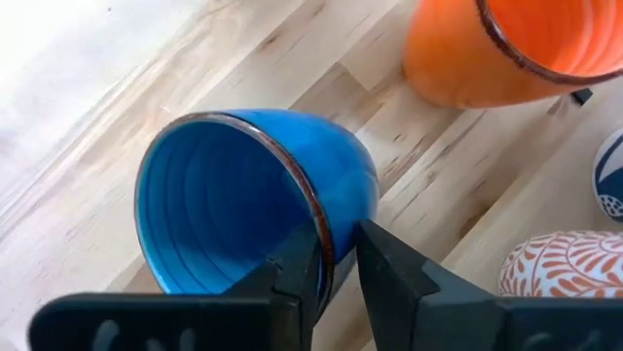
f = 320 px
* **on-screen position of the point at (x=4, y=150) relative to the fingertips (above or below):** above
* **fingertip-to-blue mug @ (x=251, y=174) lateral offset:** 42 mm left
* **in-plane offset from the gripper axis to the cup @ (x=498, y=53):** 63 mm right; 60 mm up
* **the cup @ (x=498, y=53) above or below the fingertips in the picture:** above
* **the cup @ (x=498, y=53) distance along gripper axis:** 36 mm
